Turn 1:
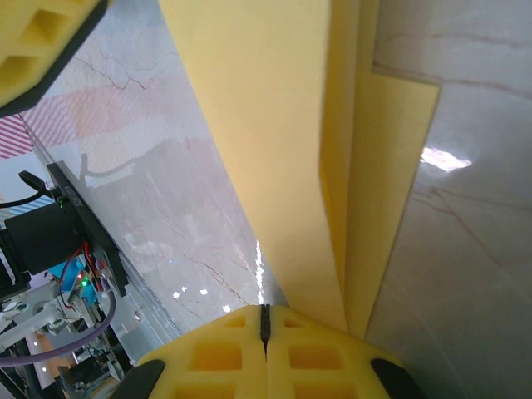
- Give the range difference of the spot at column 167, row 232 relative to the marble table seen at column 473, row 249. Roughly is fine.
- 4 inches
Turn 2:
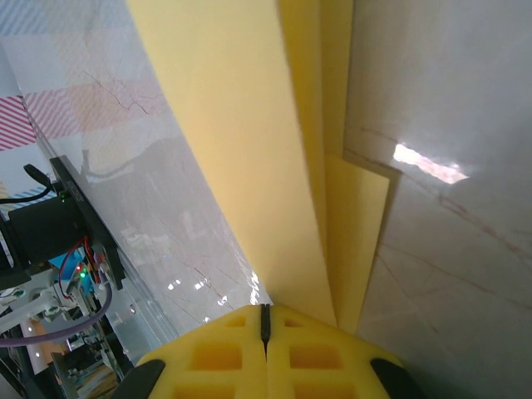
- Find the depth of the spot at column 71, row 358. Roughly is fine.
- 127 inches
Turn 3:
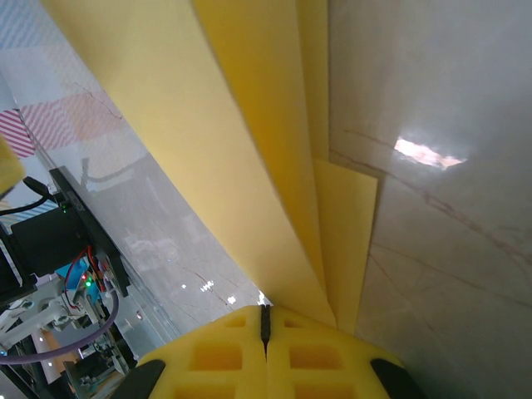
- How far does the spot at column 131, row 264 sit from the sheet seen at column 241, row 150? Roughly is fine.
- 9 inches
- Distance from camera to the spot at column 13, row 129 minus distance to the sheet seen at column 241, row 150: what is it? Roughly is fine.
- 19 inches
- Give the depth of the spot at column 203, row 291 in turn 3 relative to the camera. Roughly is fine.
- 6 inches
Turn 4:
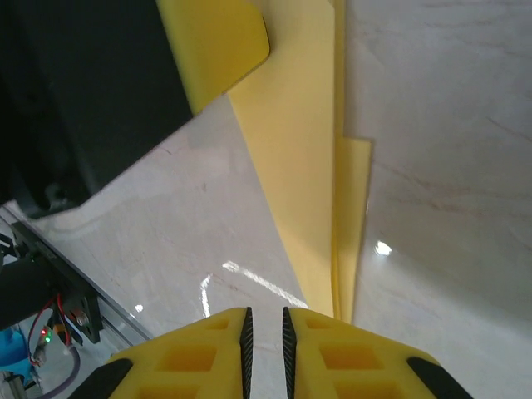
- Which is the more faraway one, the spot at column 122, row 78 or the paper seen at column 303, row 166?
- the paper seen at column 303, row 166
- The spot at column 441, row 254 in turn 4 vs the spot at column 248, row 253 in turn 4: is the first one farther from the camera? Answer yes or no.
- no
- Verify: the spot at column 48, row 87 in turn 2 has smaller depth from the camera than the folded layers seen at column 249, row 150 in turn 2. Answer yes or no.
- no
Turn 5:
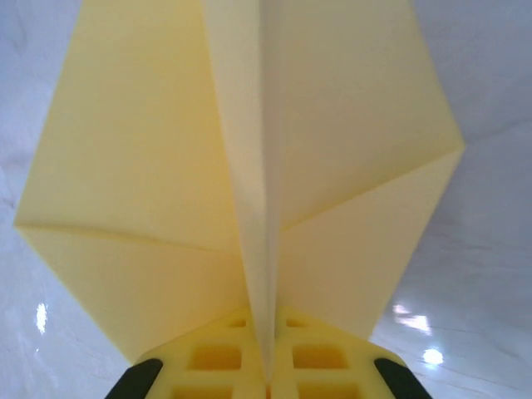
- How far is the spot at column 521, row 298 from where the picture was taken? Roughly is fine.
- 4 inches
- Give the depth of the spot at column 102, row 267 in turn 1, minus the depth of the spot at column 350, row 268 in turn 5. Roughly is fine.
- 10 inches
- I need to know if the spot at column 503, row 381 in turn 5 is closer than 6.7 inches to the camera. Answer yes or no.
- yes
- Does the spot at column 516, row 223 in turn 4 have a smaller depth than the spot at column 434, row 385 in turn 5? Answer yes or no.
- yes
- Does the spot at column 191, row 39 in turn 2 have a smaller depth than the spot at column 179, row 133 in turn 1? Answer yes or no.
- yes
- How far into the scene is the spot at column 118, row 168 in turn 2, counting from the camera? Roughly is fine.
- 7 inches
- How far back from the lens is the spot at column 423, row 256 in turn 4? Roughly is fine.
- 4 inches
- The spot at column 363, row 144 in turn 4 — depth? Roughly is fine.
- 4 inches
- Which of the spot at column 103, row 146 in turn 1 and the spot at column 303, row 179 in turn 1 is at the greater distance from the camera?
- the spot at column 103, row 146 in turn 1
